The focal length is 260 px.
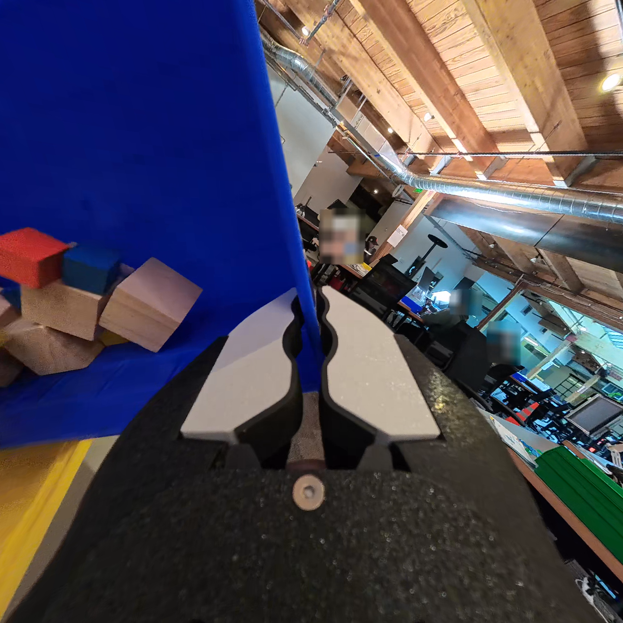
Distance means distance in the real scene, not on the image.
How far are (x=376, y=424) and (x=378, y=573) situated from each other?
0.029 meters

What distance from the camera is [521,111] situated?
280.8 centimetres

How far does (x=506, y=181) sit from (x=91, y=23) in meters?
5.070

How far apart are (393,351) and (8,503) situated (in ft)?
0.843

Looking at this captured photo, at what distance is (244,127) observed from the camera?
0.489ft

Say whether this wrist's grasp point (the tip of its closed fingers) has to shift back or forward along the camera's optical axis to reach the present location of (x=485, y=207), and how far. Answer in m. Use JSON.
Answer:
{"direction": "forward", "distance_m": 4.344}

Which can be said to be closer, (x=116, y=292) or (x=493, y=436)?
(x=493, y=436)

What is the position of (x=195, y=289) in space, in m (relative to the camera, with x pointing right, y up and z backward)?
(-0.083, 0.016, -0.187)

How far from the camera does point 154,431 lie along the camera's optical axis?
0.208ft

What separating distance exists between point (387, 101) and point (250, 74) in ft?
19.109

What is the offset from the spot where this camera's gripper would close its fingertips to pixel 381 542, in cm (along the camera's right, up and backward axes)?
(1.2, -4.8, 10.0)

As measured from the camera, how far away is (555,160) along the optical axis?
307.3 cm

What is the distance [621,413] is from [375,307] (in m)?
1.906

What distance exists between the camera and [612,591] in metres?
0.807

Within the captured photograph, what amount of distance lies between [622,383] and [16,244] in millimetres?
7727

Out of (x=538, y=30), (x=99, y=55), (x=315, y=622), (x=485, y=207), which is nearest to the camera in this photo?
(x=315, y=622)

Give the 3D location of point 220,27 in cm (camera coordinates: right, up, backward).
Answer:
(-4.5, 14.0, -12.9)

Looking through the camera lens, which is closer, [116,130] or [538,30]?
[116,130]

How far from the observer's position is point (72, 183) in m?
0.166

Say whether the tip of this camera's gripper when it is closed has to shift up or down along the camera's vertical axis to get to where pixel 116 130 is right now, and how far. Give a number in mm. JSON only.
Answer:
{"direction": "up", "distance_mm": 95}

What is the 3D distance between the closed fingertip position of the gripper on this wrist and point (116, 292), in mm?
111

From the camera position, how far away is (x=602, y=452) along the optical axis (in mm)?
3630

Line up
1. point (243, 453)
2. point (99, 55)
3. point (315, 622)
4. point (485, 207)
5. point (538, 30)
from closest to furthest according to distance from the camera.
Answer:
point (315, 622)
point (243, 453)
point (99, 55)
point (538, 30)
point (485, 207)

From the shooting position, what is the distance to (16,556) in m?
0.148

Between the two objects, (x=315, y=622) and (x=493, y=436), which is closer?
(x=315, y=622)

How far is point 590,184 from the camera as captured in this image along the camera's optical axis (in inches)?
123.98

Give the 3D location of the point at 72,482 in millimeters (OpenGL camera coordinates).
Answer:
(-189, -136, -207)
